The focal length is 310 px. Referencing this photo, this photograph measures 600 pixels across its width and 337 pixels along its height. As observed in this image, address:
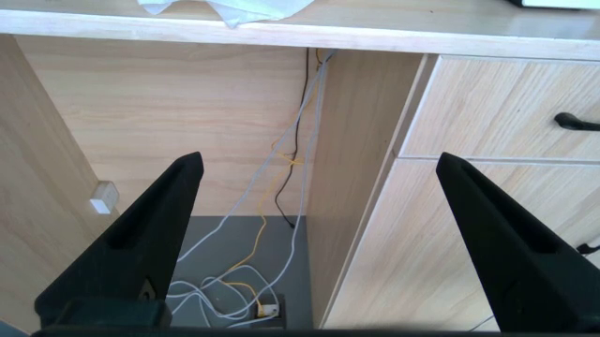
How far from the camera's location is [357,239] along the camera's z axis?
0.509 metres

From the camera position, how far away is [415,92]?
32.5cm

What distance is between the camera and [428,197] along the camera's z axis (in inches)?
16.18

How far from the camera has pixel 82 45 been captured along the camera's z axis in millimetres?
713

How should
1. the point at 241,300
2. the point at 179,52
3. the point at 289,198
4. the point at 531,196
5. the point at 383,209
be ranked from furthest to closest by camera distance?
1. the point at 289,198
2. the point at 241,300
3. the point at 179,52
4. the point at 531,196
5. the point at 383,209

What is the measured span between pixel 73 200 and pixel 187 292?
44.7 centimetres

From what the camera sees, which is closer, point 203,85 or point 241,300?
point 203,85

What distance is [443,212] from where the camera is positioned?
0.435 m

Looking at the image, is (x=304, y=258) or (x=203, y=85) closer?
(x=203, y=85)

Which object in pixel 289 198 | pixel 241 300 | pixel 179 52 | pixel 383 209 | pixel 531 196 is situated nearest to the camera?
pixel 383 209

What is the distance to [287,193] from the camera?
1.110 m

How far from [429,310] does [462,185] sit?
2.326ft

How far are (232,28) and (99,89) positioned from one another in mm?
722

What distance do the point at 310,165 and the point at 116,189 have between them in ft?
2.251

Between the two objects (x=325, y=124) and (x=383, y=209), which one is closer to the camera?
(x=383, y=209)

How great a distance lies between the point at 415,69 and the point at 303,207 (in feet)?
2.936

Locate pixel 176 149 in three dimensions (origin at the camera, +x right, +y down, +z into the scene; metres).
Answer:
(-0.374, -0.088, 0.956)

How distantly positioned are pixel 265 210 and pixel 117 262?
112.0cm

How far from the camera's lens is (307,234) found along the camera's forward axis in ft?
3.790

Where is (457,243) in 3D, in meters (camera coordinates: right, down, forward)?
(0.260, 0.108, 0.496)

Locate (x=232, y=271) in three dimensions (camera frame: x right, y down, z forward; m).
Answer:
(-0.224, 0.327, 1.066)

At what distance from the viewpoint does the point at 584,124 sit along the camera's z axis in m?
0.337

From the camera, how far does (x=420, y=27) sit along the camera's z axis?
27.3 centimetres
